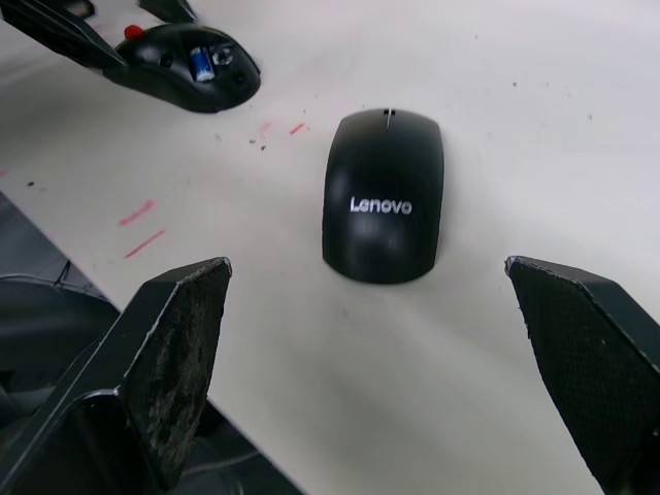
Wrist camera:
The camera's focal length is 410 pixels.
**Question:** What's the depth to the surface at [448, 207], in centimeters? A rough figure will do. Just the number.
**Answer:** 19

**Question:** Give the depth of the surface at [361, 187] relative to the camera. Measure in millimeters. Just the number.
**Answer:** 173

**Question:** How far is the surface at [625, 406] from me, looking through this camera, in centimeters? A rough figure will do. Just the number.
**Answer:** 6

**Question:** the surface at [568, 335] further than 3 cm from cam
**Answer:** yes

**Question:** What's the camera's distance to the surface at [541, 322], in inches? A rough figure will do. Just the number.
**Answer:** 3

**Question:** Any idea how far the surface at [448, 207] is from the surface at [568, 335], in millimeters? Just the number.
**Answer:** 124

